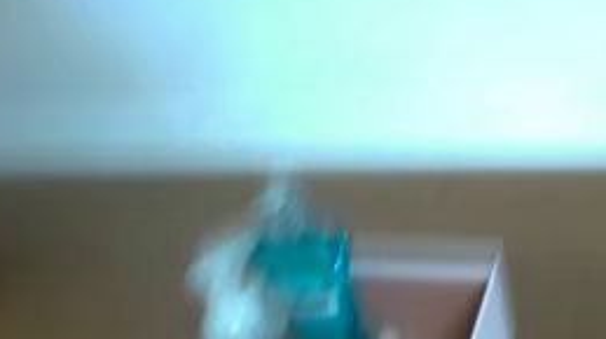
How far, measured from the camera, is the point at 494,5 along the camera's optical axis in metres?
0.725

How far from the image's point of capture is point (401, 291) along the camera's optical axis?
0.592 metres

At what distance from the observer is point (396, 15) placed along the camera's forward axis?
0.777m

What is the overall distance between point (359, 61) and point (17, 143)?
533 mm

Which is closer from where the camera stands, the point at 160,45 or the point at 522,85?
the point at 522,85

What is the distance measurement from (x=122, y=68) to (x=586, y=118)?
54.9 cm

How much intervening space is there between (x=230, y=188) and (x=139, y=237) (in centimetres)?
11.8

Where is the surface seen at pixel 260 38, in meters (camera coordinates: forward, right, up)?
(0.863, -0.040, 0.143)

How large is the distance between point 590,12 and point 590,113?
0.111m

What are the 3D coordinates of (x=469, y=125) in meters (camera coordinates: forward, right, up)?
(0.815, 0.183, 0.049)

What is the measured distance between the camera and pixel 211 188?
37.79 inches

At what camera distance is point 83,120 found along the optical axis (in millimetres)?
1047

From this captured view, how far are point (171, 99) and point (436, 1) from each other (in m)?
0.368

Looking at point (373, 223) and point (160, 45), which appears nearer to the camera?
point (373, 223)

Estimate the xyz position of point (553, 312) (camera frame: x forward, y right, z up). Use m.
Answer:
(0.615, 0.212, -0.121)

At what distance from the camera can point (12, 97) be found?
1.074m

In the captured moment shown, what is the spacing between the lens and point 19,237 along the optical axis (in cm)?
98.1

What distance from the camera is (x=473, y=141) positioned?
2.704 feet

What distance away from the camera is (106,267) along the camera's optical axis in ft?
2.858

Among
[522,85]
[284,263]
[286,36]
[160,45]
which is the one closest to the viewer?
[284,263]

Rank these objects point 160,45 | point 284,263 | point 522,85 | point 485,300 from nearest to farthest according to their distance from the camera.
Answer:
point 485,300
point 284,263
point 522,85
point 160,45

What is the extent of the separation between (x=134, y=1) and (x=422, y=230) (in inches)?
16.33

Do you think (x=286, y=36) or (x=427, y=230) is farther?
(x=286, y=36)
